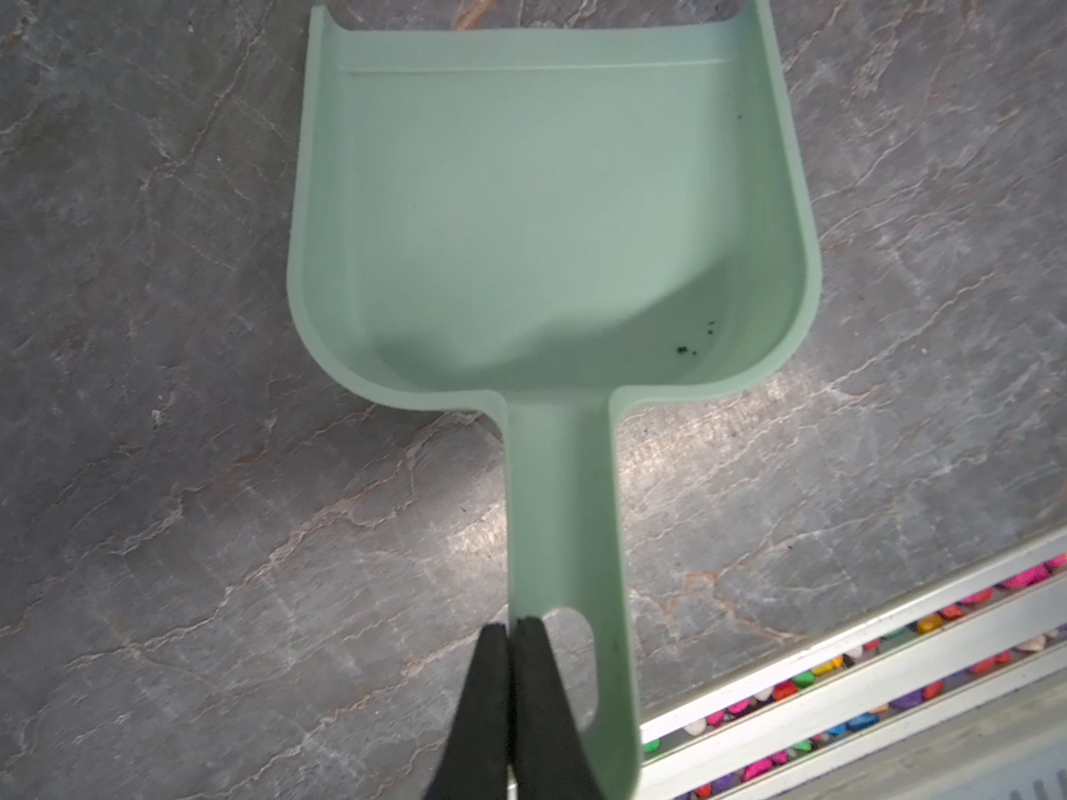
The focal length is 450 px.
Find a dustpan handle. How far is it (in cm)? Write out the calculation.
Position in the image: (562, 479)
Opposite edges: (510, 606), (624, 596)
Apparent span = √((624 - 510)² + (606 - 596)²) = 114 px
Actual span ≈ 2.4 cm
Depth = focal length · actual span / apparent span = 450 · 2.4 / 114 = 9.5 cm
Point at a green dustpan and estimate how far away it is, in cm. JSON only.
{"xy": [553, 248], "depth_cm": 14.6}
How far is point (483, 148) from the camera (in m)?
0.150
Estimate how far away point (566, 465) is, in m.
0.101
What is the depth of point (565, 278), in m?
0.145
